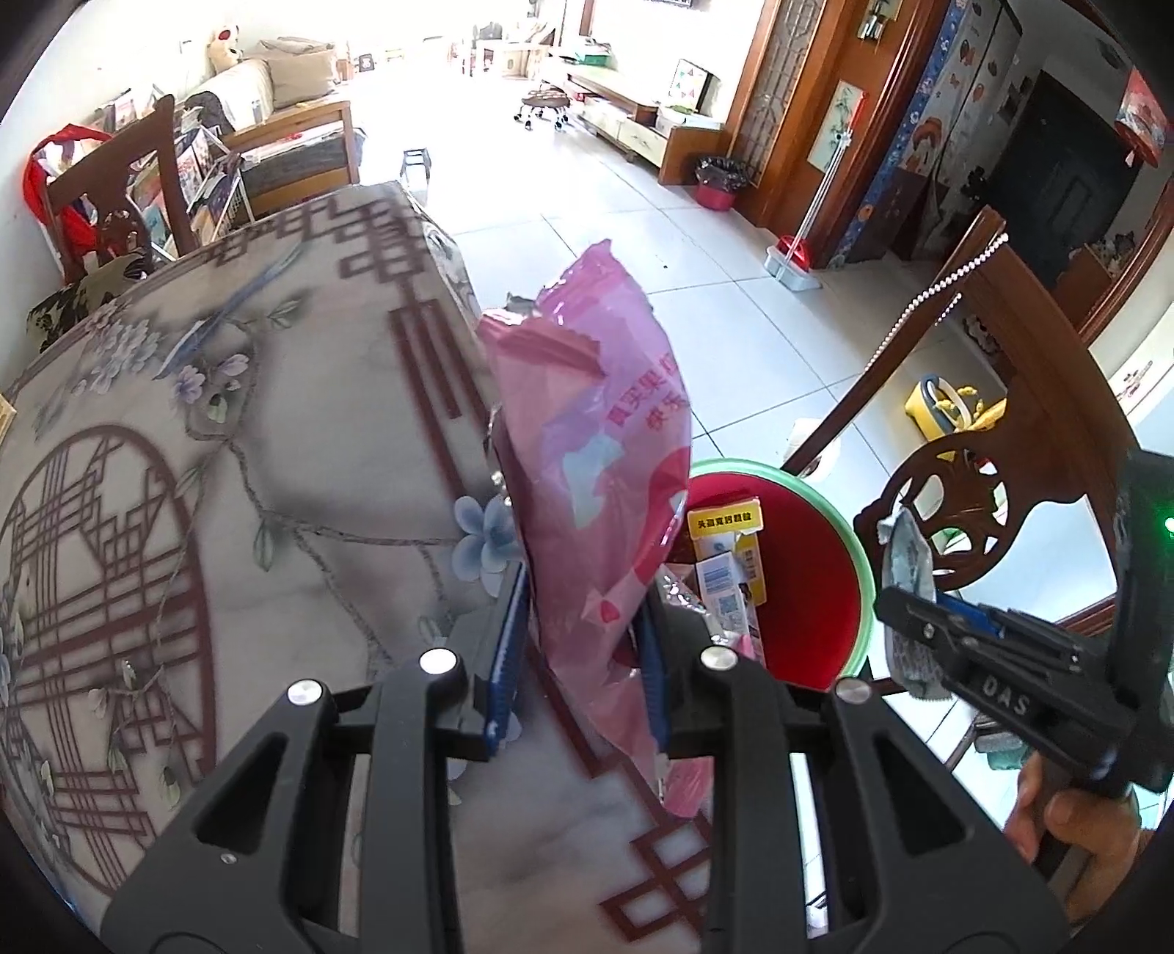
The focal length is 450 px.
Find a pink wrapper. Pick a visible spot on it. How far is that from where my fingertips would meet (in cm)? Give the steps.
Where the fingertips would meet: pixel (583, 578), depth ~ 13.1 cm
Pink wrapper: pixel (588, 379), depth ~ 8.5 cm
Ahead = object depth - fingertip depth = 8.5 - 13.1 = -4.6 cm
Right of the fingertips ~ 0.1 cm
Down from the fingertips ~ -5.0 cm
Straight-line distance = sqrt(ahead**2 + right**2 + down**2) = sqrt((-4.6)**2 + 0.1**2 + (-5.0)**2) = 6.8 cm
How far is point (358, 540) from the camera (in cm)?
23.5
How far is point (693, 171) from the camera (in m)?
2.061
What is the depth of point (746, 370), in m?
1.422
